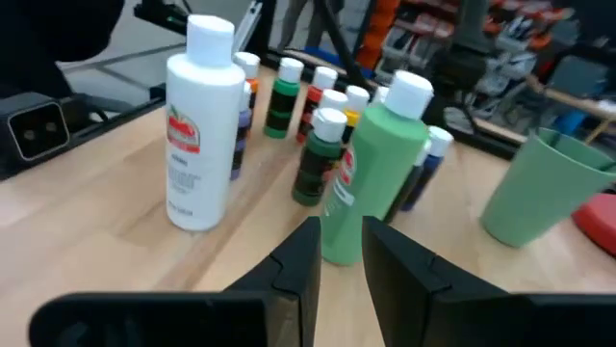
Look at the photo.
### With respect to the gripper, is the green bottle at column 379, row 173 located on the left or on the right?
right

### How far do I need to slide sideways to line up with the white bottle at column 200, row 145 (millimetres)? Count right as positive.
-83

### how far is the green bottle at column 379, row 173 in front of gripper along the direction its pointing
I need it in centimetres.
10.7

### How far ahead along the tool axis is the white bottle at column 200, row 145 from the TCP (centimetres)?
10.5

